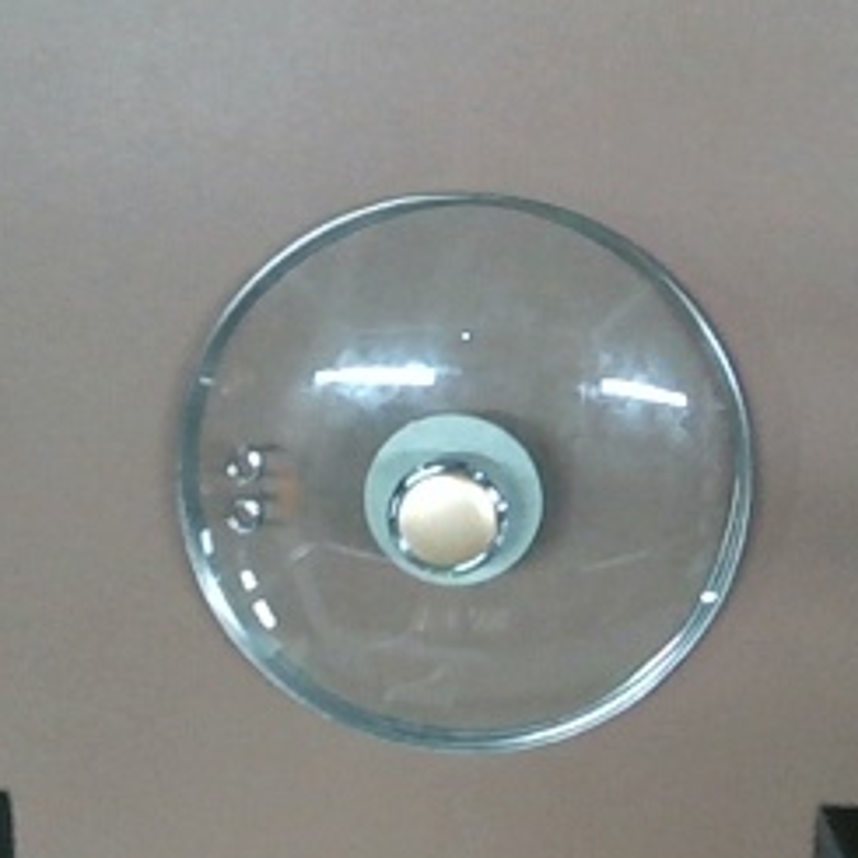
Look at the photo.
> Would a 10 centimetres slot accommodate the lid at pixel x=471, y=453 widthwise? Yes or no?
No
